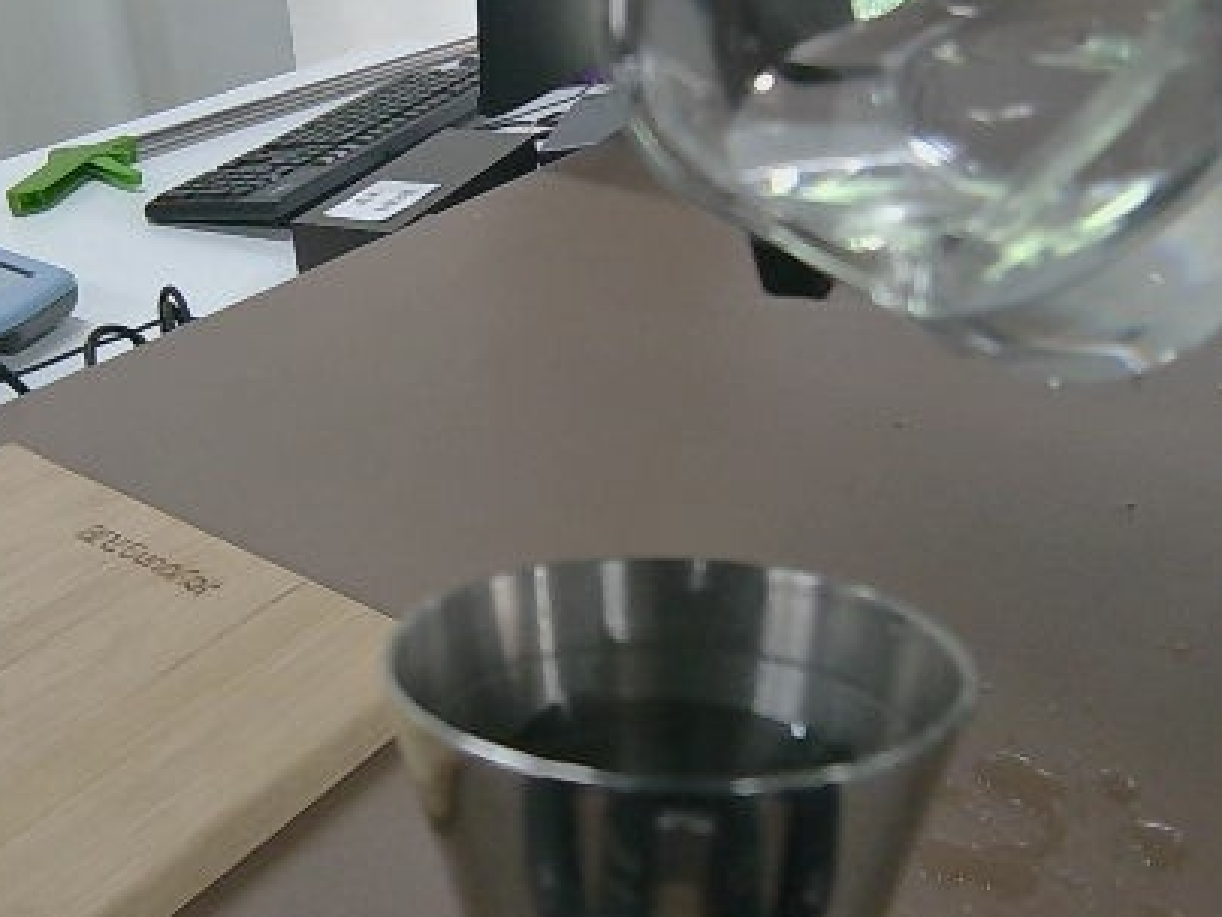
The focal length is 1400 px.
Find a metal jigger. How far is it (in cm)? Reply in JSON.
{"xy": [607, 683], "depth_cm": 12.8}
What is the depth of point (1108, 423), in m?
0.561
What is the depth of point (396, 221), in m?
0.928
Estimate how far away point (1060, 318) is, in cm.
13.4
